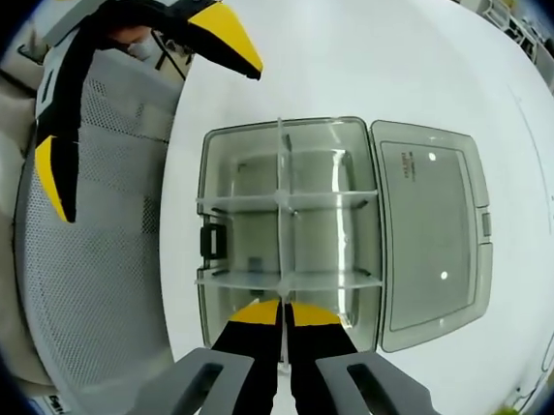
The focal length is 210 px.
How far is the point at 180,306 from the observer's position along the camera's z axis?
0.172 meters

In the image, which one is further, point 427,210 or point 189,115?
point 189,115

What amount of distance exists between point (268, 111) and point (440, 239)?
0.191m

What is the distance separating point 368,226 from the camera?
0.135 m

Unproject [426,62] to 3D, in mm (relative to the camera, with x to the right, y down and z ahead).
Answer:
(199, -199, 166)

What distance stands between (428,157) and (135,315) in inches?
13.46

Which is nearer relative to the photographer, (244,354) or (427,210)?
(244,354)

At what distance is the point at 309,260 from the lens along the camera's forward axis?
0.514 ft

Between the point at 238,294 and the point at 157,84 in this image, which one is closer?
the point at 238,294

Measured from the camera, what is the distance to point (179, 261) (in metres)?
0.180

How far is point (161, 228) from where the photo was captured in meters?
0.190

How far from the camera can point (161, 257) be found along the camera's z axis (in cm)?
18.4

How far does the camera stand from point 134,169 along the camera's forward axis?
0.225 m

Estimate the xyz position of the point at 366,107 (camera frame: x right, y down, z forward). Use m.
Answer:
(0.087, -0.099, 0.171)

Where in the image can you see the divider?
[282,167]

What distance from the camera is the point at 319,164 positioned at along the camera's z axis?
16.8cm

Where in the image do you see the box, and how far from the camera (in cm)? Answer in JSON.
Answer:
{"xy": [241, 167], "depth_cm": 18.1}

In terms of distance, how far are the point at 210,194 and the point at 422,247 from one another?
15.9 cm

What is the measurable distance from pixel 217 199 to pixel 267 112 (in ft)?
0.378
